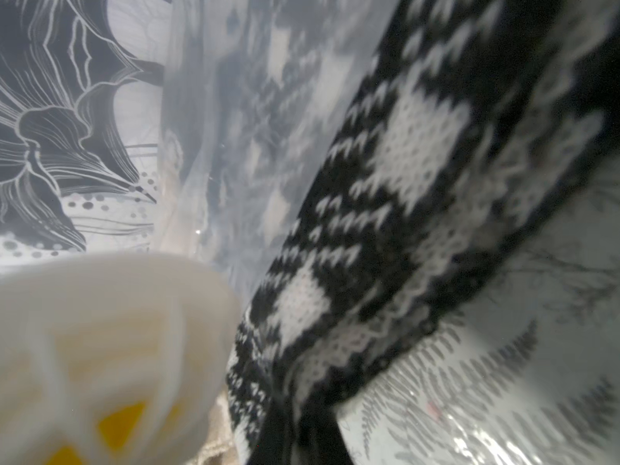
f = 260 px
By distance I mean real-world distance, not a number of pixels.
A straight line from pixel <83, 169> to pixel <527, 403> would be 63.7 centimeters long.
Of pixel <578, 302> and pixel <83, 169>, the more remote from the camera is pixel <83, 169>.
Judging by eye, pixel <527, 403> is 8.5 centimeters from the camera.
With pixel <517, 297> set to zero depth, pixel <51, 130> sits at 33.7 centimeters.
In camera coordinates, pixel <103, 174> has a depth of 48.2 centimeters.
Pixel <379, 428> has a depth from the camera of 13.3 centimeters.
